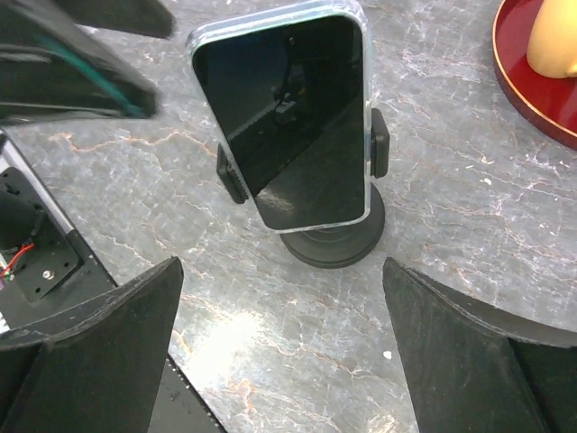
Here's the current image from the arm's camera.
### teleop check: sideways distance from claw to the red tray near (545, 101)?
11.3 inches right

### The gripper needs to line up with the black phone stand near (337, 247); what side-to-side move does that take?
2.1 inches right

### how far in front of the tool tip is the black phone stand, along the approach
4.8 inches

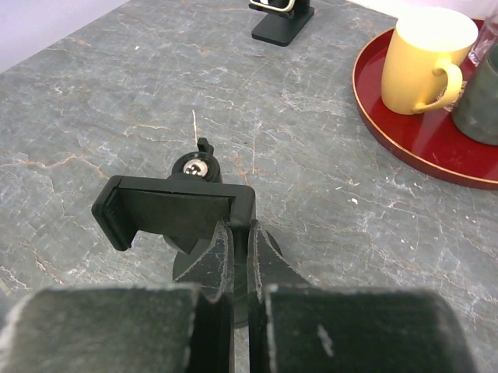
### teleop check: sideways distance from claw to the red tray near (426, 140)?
8.9 inches right

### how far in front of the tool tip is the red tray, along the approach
8.1 inches

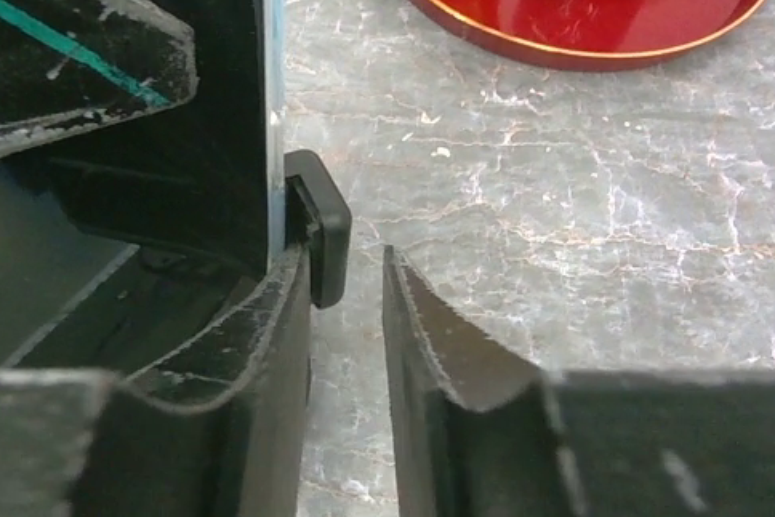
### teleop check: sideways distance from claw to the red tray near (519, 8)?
4.5 inches right

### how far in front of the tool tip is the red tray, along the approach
10.9 inches

